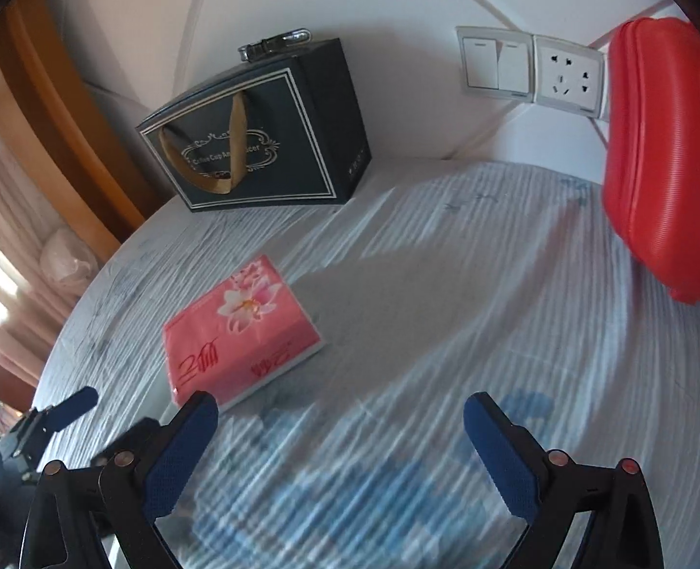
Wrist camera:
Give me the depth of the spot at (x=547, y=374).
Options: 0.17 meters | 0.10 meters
0.17 meters

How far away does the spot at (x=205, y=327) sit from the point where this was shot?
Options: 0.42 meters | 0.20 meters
0.20 meters

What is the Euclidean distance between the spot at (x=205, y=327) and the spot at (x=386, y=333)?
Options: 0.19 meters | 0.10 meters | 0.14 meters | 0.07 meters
0.14 meters

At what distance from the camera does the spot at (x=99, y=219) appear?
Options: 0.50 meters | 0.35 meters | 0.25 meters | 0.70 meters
0.50 meters

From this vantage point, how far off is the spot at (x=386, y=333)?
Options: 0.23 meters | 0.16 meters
0.23 meters

